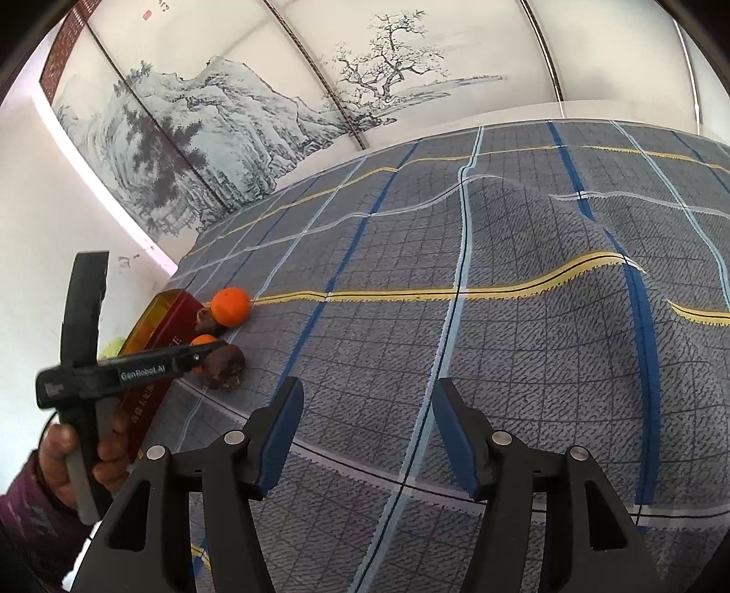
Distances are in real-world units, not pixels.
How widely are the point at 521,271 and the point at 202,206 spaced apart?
98.7cm

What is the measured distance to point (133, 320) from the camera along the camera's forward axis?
0.926 metres

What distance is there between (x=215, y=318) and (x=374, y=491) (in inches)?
8.73

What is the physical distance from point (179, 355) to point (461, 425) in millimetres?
182

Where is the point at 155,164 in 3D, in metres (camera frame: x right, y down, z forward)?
(-0.718, -0.492, 0.663)

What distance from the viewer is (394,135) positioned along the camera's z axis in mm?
573

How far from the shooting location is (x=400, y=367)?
5.78 inches

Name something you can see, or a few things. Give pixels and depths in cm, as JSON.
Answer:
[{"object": "painted panel wall", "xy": [274, 114], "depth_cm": 56.4}, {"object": "wrinkled ridge", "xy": [502, 205], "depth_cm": 16.4}]

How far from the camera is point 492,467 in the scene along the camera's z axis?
0.203ft

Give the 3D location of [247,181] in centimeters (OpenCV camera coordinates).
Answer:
(-35.7, -38.2, 72.8)

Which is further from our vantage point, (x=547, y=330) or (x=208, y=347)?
(x=208, y=347)

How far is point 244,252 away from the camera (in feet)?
1.345

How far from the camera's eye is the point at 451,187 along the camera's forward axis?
220 millimetres

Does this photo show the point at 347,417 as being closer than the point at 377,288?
Yes

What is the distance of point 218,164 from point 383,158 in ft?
1.929

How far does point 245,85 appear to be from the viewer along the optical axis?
0.494 metres

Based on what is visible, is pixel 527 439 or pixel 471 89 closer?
pixel 527 439

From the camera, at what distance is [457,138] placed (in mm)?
330
